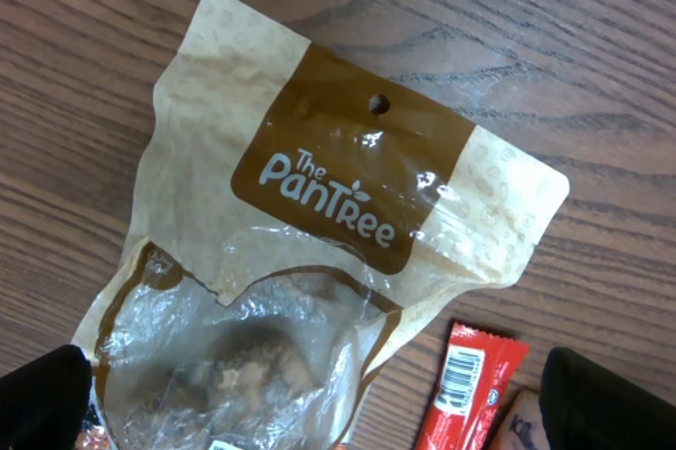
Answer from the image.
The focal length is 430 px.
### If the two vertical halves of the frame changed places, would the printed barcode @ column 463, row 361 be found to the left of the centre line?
yes

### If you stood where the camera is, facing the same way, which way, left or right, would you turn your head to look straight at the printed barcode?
right

